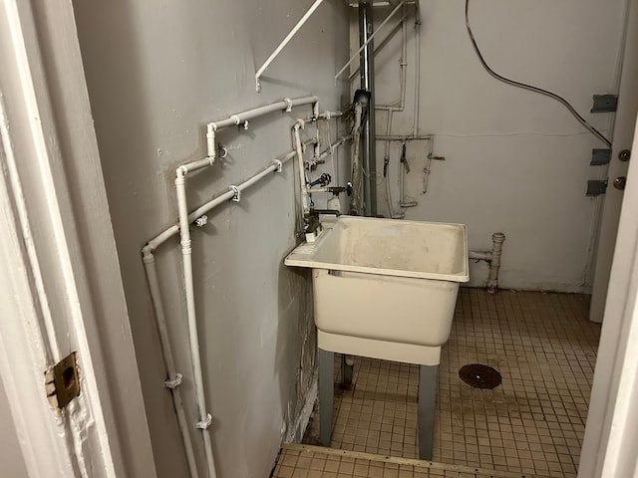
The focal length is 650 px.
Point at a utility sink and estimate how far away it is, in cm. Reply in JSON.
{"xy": [385, 302], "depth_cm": 228.1}
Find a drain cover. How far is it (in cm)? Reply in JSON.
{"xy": [479, 375], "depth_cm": 304.9}
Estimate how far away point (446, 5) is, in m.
3.454
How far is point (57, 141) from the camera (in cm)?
120.2
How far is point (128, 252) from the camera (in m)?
1.493
